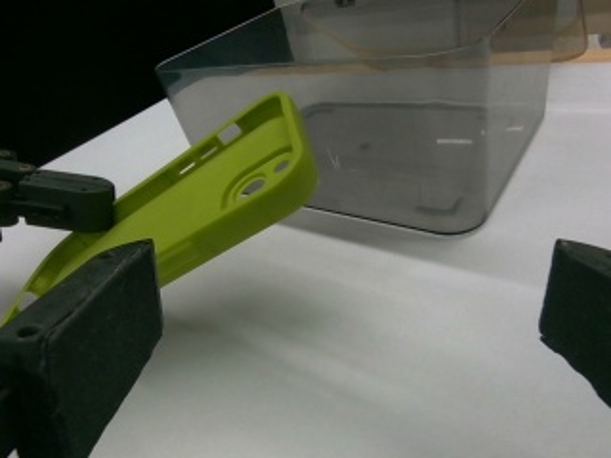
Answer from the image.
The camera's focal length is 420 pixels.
Prompt: please estimate depth for the spot at pixel column 459, row 237
[cm] Tell me briefly.
Response: About 22.0 cm from the camera.

Prompt: Can you tell how far the spot at pixel column 163, row 186 is from the camera? [cm] Tell me briefly.
Response: Maybe 20.2 cm.

Prompt: Say how far the case @ column 205, row 205 is from the spot at pixel column 401, row 33. [cm] Tell me briefly.
Response: Best guess: 26.3 cm.

